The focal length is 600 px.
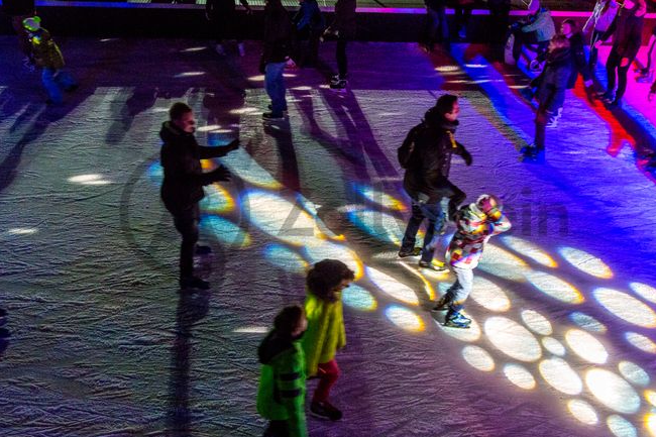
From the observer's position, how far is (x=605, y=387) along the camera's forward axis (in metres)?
4.32

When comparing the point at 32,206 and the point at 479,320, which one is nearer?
the point at 479,320

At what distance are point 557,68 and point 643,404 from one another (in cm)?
416

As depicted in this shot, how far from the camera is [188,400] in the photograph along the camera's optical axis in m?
4.08

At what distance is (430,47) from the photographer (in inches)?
478

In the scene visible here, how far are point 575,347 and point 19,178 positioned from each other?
599 cm

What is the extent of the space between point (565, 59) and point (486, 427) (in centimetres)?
473

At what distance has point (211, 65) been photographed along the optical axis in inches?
428

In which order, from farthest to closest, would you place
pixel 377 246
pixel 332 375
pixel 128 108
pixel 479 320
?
pixel 128 108
pixel 377 246
pixel 479 320
pixel 332 375

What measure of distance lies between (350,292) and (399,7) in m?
9.71

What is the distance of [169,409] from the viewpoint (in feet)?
13.1

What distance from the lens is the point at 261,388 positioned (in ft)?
11.0

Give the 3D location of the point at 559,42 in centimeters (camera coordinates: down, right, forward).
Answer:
(-204, 269, 683)

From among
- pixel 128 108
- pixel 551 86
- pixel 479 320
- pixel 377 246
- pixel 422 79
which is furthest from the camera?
pixel 422 79

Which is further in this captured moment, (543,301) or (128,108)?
(128,108)

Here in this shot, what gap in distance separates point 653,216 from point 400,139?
3.28m

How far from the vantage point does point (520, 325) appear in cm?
489

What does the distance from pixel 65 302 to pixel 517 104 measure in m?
7.41

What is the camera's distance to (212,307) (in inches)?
194

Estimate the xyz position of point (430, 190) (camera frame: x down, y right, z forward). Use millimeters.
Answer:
(-242, 877, 5077)

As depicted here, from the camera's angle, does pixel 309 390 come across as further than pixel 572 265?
No

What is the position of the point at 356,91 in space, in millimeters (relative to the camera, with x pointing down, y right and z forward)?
(-2103, 478, 9835)

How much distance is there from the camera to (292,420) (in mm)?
3320
